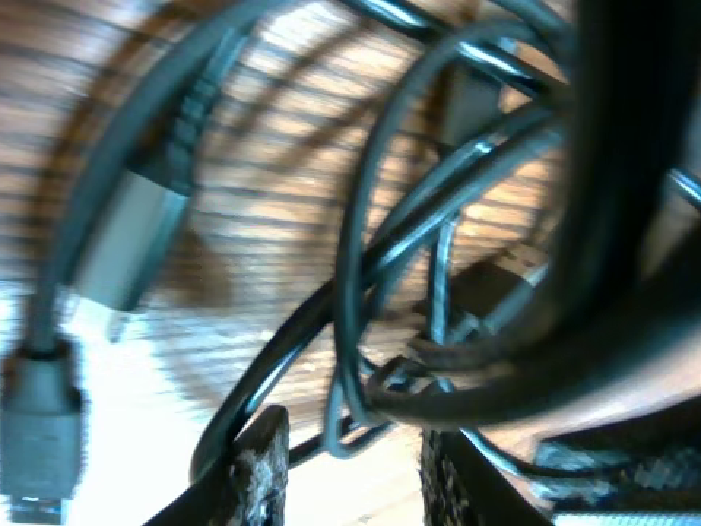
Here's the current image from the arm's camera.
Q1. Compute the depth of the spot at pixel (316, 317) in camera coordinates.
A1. 10 cm.

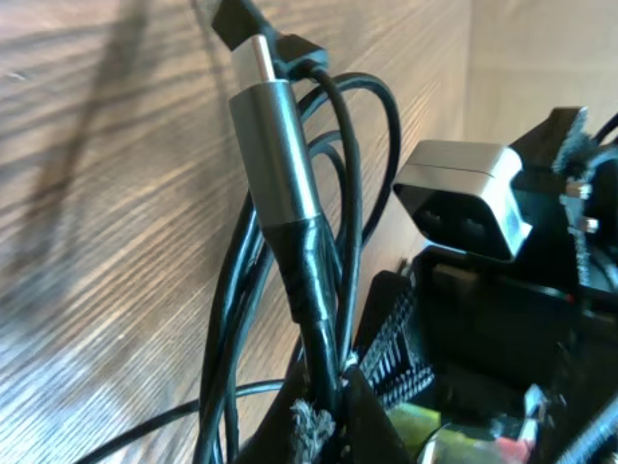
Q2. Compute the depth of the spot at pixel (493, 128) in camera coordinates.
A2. 82 cm.

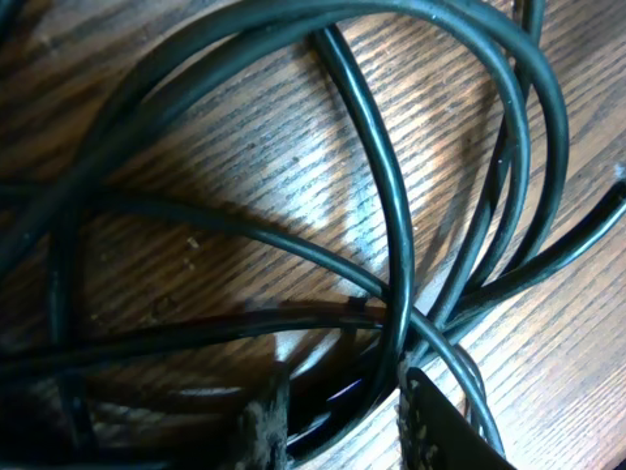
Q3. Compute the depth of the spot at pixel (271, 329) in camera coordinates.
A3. 9 cm.

